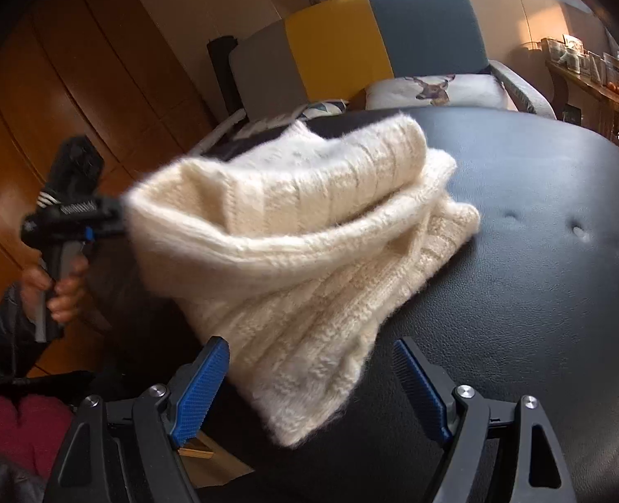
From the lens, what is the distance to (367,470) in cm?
12.1

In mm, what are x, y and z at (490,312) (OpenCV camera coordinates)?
(142, 45, 158)

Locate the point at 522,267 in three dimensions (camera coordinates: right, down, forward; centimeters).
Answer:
(18.8, 1.0, 16.4)

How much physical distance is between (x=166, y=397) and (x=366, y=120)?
1.696 feet

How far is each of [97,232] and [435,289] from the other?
0.361 meters

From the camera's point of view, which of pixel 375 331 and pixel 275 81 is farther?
pixel 275 81

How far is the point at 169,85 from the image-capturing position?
1225 millimetres

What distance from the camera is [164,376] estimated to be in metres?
0.228

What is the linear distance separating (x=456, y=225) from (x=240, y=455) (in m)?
0.272

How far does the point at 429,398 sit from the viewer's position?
0.068 meters

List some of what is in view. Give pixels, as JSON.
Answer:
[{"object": "black padded table", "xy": [541, 270]}, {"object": "cream knit sweater", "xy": [315, 245]}]

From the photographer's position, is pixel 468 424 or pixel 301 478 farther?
pixel 301 478

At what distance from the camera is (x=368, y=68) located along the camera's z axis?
2.589 ft

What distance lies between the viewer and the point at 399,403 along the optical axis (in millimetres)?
146

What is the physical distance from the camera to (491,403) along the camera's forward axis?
0.058 metres

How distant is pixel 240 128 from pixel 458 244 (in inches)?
47.16

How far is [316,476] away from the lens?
0.128 m

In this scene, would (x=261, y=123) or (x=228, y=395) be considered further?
(x=261, y=123)
